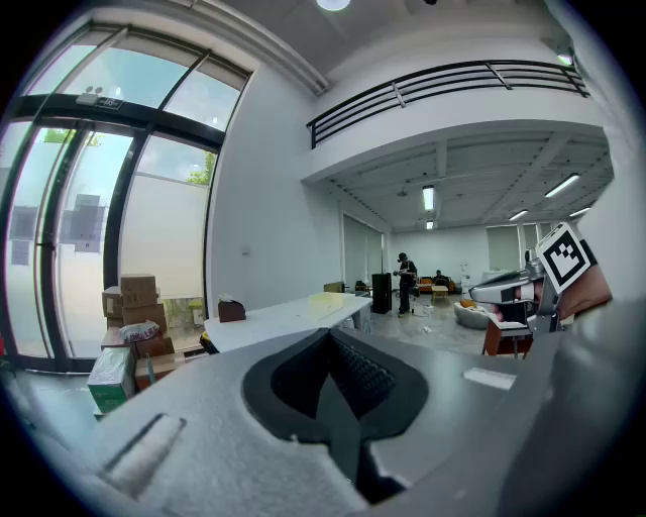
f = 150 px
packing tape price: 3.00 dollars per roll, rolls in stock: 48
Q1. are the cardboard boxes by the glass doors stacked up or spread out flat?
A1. they're stacked up in a pile.

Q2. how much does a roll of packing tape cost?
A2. 3.00 dollars

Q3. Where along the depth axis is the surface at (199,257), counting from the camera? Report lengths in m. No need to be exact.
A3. 1.4 metres

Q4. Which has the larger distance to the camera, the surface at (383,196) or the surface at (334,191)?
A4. the surface at (383,196)

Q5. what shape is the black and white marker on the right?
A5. it's square.

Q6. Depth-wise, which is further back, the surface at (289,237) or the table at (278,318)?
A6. the surface at (289,237)

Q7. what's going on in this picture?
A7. it's a fisheye view from a gripper in a bright white room with tall glass doors, boxes, a white table, a balcony railing above and a person in dark clothes standing further back.

